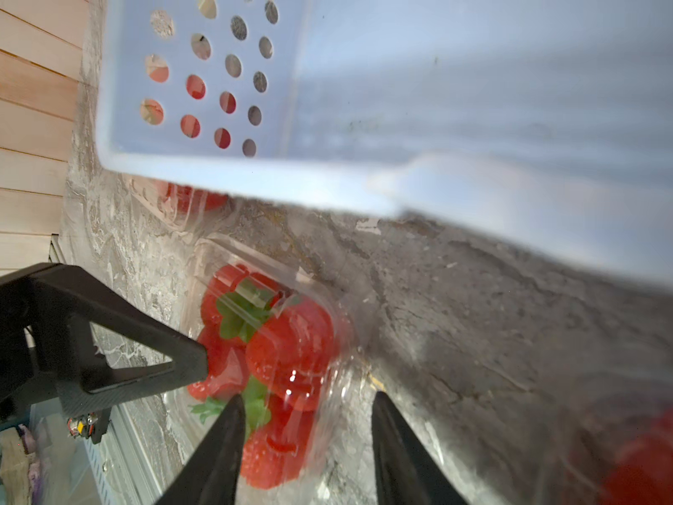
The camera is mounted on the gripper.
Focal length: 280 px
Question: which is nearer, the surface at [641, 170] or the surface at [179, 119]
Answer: the surface at [641, 170]

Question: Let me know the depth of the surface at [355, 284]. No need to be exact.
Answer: around 13 centimeters

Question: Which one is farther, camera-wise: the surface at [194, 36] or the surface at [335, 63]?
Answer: the surface at [335, 63]

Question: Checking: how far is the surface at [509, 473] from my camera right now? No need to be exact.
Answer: around 10 centimeters

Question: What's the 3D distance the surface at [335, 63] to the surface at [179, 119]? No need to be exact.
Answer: around 8 centimeters

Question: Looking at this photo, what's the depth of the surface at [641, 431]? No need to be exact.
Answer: around 8 centimeters

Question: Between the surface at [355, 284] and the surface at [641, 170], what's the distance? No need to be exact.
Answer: around 9 centimeters

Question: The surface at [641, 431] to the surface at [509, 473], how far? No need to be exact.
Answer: around 4 centimeters

